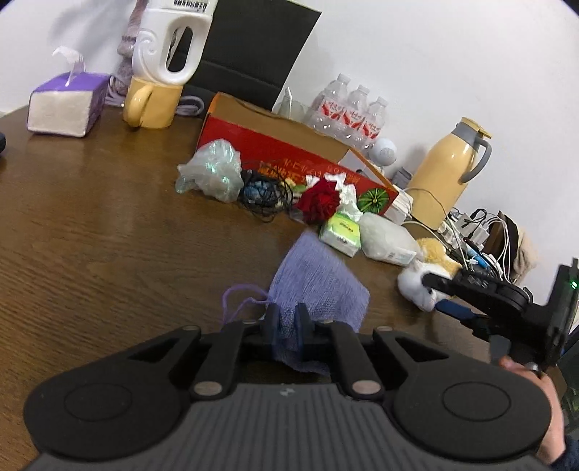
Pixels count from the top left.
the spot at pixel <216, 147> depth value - 0.255 metres
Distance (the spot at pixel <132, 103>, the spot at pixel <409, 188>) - 0.644 metres
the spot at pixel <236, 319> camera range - 0.185 metres
